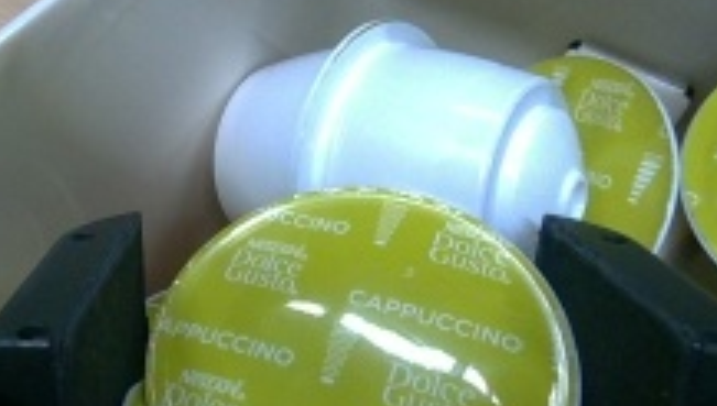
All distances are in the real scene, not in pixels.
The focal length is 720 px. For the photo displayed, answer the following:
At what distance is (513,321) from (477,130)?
0.130 ft

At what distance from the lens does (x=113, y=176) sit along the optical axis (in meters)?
0.11

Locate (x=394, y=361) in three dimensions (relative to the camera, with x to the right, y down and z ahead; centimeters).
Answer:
(0.4, 1.6, 7.5)

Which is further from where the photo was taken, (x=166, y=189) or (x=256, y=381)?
(x=166, y=189)

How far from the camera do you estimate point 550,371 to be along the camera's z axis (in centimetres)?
7.4

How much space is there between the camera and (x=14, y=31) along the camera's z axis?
8.0cm

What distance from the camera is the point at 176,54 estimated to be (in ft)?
0.37

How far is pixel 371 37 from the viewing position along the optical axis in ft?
0.40

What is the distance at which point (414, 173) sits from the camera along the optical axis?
10.8cm

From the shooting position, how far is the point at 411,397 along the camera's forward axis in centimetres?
7.2

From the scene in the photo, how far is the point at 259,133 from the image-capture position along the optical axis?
0.406 feet

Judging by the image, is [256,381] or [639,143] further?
[639,143]

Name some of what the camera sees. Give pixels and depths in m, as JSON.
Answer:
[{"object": "white box", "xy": [64, 90], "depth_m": 0.093}, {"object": "white capsule", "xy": [411, 123], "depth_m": 0.111}]

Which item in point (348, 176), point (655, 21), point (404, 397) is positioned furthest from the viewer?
point (655, 21)

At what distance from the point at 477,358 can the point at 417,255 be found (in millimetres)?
13

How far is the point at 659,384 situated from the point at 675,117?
8.3 centimetres

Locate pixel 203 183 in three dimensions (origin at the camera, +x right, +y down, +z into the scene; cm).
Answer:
(-3.0, -0.4, 13.5)

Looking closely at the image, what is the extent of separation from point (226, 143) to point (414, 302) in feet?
0.21
